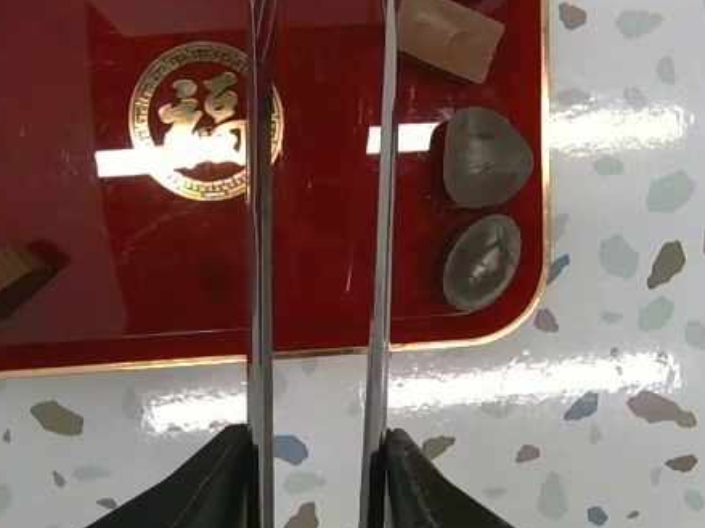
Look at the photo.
**Would a 70 mm gap between the fingers be too small for the gold emblem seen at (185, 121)?
1: Yes
2: No**
2

**In which horizontal direction must the shallow red lacquer tray seen at (92, 39) be translated to be centred in the frame?
1: right
2: left**
1

**How should the shallow red lacquer tray seen at (92, 39) be displaced, using the camera's left/right, up/down and forward/back directions, so that it sits where the gold emblem seen at (185, 121) is?
1: 32 mm right, then 27 mm up, then 6 mm forward
2: 32 mm right, then 27 mm down, then 6 mm forward
3: 32 mm left, then 27 mm up, then 6 mm forward
4: 32 mm left, then 27 mm down, then 6 mm forward**
2

